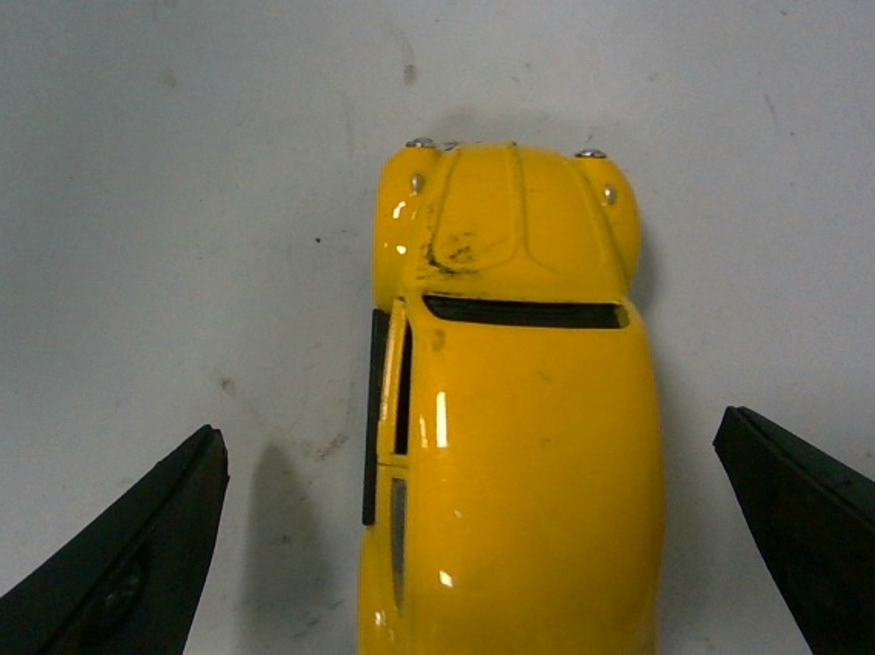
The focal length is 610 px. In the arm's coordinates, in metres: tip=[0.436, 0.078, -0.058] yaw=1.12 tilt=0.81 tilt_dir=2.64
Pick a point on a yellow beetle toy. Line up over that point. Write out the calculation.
Yellow beetle toy: at (522, 409)
Where the gripper would land: (445, 430)
Gap right in the picture: about 0.008 m
Gap up in the picture: about 0.002 m
Picture right, in the arm's axes = (cos(yaw), sin(yaw)) = (cos(1.12), sin(1.12)) = (0.436, 0.900)
Picture up, in the arm's axes = (-sin(yaw), cos(yaw)) = (-0.900, 0.436)
Move = gap right * picture right + gap up * picture up = 0.008 * (0.436, 0.900) + 0.002 * (-0.900, 0.436) = (0.002, 0.008) m
Target = tip + move = (0.436, 0.078) + (0.002, 0.008) = (0.438, 0.086) m
Length of the move = sqrt(0.002^2 + 0.008^2) = 0.008 m
Lined up already (within 0.02 m)? 0.008 < 0.02, so yes
